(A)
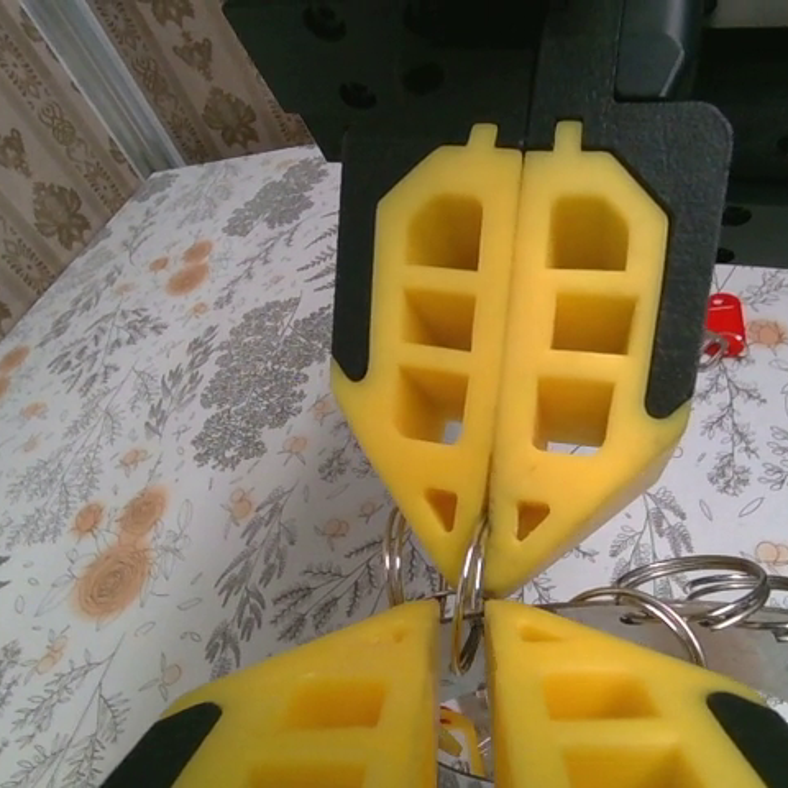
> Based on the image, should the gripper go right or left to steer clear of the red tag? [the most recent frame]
left
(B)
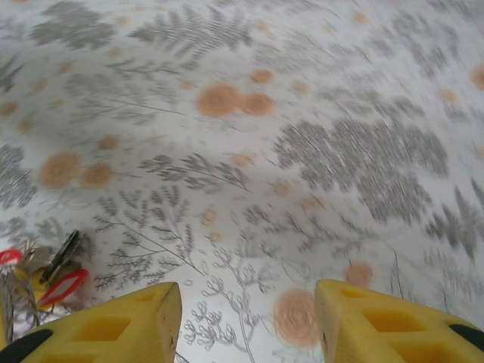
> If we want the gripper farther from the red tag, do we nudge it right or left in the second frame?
right
